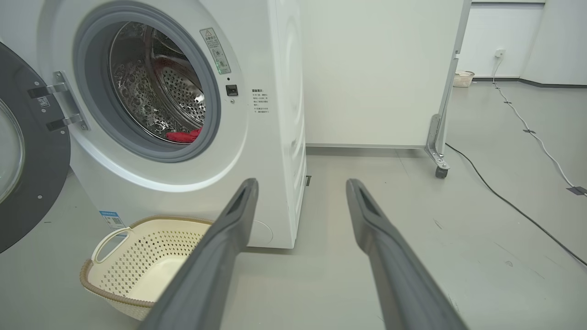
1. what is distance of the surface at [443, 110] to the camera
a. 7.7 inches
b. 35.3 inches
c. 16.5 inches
b.
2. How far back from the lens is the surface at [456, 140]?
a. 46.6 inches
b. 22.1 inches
a.
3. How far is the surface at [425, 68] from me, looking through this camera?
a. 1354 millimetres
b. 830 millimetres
b.
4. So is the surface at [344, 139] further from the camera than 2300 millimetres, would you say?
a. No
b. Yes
a.
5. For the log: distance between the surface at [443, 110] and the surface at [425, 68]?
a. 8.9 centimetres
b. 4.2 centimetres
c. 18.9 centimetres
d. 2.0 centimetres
c.
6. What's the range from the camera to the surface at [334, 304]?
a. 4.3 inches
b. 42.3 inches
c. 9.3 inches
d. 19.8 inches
d.
